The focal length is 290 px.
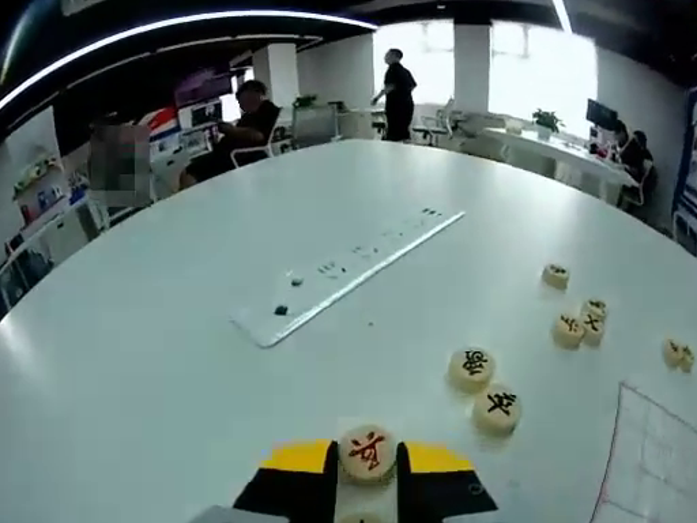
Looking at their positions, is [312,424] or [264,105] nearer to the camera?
[312,424]

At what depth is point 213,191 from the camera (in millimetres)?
543

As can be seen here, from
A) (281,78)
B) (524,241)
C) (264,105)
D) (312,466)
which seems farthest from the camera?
(281,78)

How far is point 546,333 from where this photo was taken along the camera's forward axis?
0.173 metres

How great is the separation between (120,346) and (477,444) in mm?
285

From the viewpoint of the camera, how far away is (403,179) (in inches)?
19.17

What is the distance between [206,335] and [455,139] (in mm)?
4629

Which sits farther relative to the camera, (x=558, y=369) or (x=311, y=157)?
(x=311, y=157)

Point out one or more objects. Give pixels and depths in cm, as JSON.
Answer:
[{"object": "tabletop", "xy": [161, 354], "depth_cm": 18.1}]

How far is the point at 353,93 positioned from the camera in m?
4.926

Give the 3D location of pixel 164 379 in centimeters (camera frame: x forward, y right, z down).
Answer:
(16.1, -13.4, 7.7)

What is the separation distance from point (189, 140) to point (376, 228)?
3.349 metres

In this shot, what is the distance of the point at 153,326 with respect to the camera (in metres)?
0.209

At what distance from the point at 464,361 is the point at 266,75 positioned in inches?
252.29

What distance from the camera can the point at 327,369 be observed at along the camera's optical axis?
0.541 ft

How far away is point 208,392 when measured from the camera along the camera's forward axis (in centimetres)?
15.2

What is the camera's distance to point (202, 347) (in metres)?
0.185

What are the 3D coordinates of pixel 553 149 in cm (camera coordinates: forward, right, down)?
(143.6, 131.2, -81.4)
